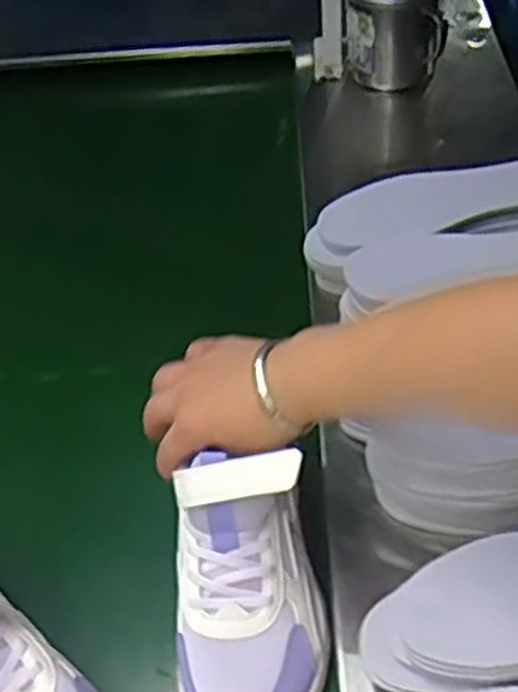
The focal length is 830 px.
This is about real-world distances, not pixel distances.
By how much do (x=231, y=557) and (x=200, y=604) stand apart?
3.3cm

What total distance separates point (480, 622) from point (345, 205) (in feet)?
1.189

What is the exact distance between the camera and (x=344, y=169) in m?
1.054

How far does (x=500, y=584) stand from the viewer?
1.518ft

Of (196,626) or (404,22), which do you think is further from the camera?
(404,22)

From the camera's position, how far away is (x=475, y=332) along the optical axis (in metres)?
0.338

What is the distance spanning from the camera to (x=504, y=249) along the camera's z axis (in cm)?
65.1

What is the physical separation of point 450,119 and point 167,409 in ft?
1.744

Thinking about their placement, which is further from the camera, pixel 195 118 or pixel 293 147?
pixel 195 118

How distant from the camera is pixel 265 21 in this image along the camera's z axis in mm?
1153

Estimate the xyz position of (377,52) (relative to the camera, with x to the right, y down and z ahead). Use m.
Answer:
(0.130, -0.316, 0.925)

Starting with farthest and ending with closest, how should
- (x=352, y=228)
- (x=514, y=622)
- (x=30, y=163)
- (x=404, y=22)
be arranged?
(x=30, y=163) → (x=404, y=22) → (x=352, y=228) → (x=514, y=622)

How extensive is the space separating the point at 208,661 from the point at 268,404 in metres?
0.160

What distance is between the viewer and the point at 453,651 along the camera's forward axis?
1.433ft

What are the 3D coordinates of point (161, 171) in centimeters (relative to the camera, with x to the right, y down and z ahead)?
(-10.9, -19.5, 96.7)

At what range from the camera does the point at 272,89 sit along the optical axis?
1.019 m

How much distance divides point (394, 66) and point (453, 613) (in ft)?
2.203

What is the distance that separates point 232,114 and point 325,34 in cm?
13.8

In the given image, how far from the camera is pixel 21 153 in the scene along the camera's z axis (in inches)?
39.68

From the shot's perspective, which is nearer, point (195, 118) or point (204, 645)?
point (204, 645)

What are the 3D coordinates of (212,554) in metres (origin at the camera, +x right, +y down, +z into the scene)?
(-0.028, 0.124, 0.492)

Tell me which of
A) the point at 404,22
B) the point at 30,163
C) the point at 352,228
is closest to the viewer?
the point at 352,228

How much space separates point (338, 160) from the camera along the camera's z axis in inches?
41.37
